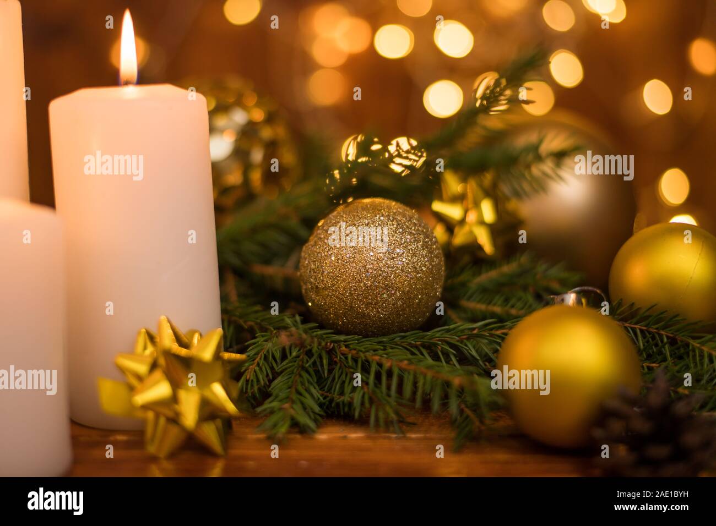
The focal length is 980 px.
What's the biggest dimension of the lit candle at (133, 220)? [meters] 0.166
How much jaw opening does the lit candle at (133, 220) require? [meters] 0.062
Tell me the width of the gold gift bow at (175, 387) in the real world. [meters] 0.050
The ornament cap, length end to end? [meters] 0.022
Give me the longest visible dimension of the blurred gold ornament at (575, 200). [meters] 0.103
